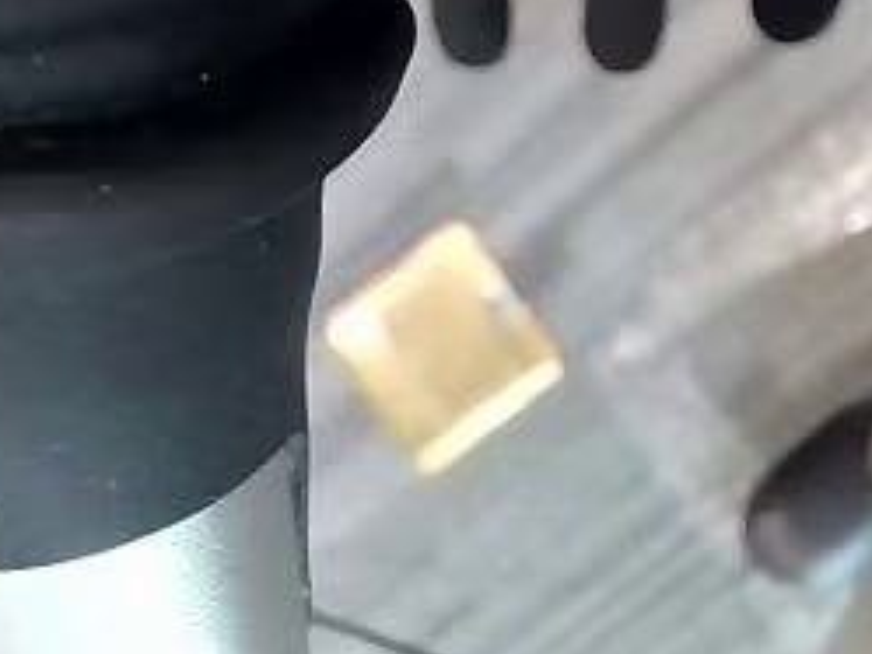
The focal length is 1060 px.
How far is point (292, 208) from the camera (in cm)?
6.4
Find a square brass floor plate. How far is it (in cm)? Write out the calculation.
Pixel: (446, 351)
Edge pixels: (387, 269), (500, 429)
Apparent span = sqrt((500 - 387)^2 + (429 - 269)^2) = 196 px
Physical span ≈ 11.0 cm
Distance from the camera = focal length * physical span / apparent span = 1060 * 11.0 / 196 = 59.5 cm
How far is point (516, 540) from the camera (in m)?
0.579
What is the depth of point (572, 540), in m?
0.573
